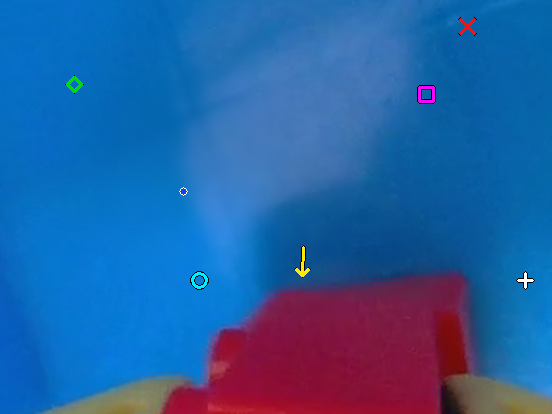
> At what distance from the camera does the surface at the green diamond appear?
approx. 0.122 meters
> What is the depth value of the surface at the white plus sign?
approx. 0.109 meters
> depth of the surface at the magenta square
approx. 0.108 meters
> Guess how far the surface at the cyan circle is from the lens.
approx. 0.124 meters
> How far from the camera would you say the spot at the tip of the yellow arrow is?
approx. 0.120 meters
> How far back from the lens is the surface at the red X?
approx. 0.105 meters
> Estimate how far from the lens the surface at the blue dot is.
approx. 0.121 meters
